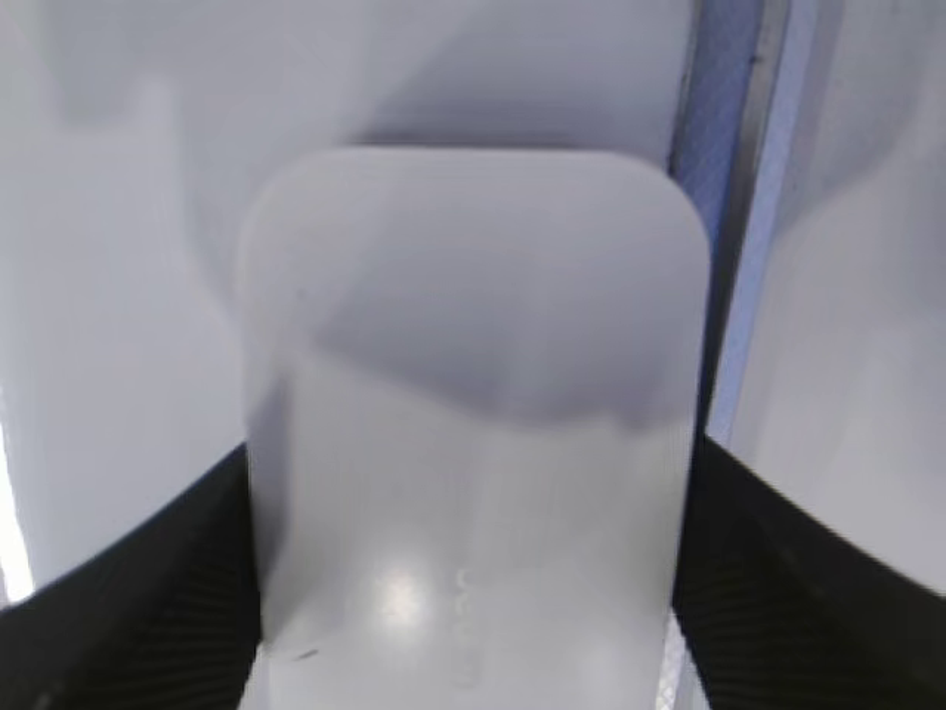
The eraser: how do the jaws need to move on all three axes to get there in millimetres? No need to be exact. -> Move 0 mm to the right, 23 mm up and 17 mm back.
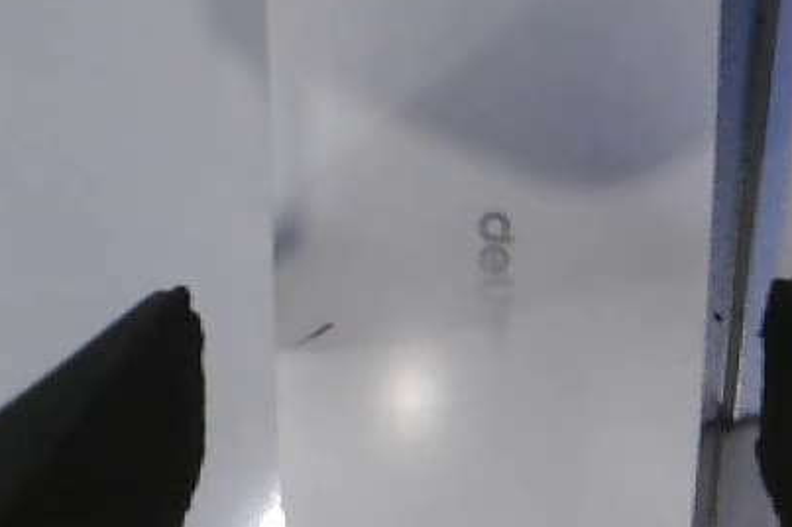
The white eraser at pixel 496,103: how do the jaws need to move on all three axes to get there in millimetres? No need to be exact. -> Move 3 mm to the right, 23 mm up and 25 mm forward.
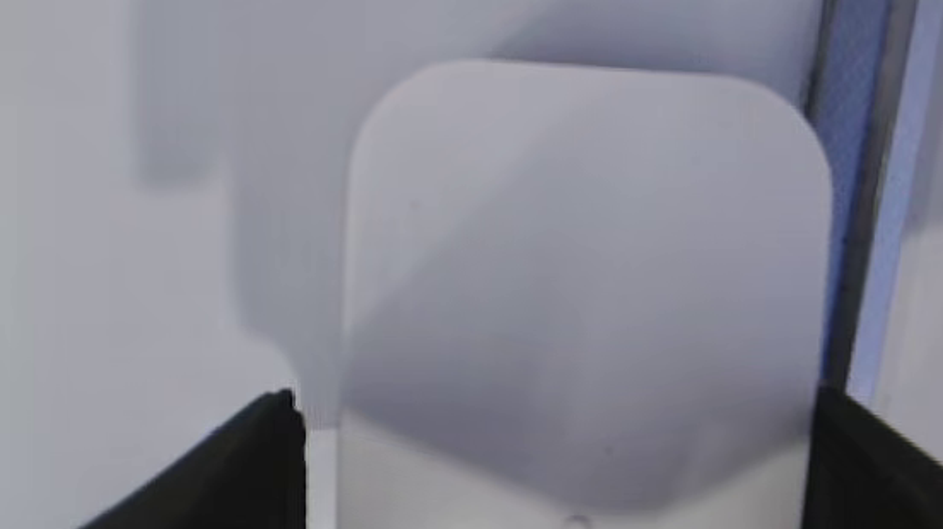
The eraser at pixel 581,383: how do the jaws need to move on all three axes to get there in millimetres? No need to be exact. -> Move 5 mm to the right, 13 mm up and 6 mm back.
